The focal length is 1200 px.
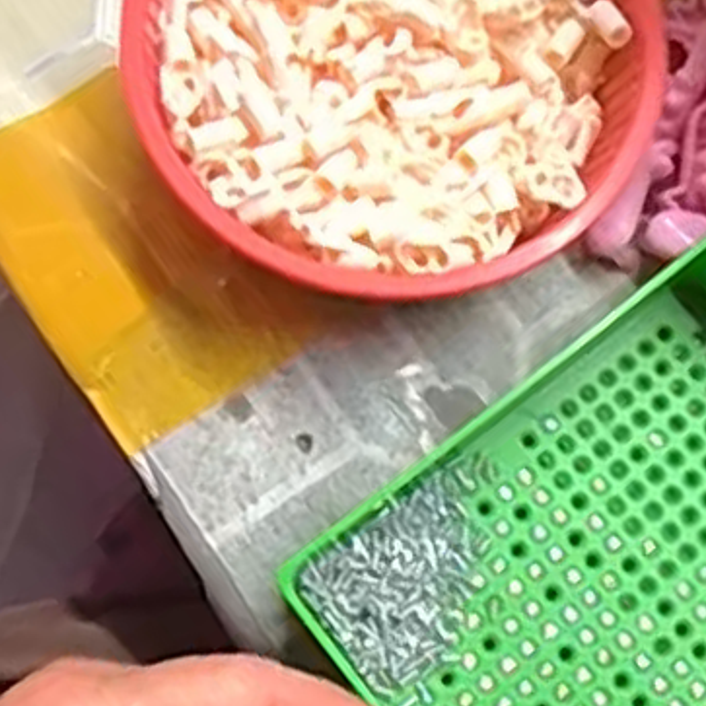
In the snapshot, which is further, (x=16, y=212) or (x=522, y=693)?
(x=16, y=212)

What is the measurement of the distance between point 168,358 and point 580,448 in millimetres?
116

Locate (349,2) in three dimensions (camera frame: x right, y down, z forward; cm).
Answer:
(-0.1, -8.9, 30.6)

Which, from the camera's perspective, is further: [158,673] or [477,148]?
[477,148]

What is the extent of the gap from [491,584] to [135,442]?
104 mm

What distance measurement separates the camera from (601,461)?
0.322 m

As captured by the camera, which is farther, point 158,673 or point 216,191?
point 216,191

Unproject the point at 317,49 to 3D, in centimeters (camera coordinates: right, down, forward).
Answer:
(-0.9, -7.7, 30.7)

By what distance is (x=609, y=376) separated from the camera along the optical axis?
12.90 inches

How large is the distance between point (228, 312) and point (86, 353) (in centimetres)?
4.1

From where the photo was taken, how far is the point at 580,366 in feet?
1.074

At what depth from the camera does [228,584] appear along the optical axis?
0.321 metres

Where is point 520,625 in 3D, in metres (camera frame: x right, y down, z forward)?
(0.044, 0.071, 0.311)

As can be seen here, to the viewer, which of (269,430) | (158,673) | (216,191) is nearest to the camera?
(158,673)

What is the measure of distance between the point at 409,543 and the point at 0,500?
0.306 meters

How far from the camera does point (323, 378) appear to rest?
332 mm

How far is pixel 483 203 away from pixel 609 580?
0.343 ft

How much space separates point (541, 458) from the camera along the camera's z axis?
322 millimetres

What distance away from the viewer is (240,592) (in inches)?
12.63

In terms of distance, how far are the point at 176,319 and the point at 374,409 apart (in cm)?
6.0

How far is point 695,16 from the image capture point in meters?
0.354

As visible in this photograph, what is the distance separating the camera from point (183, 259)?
334mm

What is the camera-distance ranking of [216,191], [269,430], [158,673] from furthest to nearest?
1. [269,430]
2. [216,191]
3. [158,673]
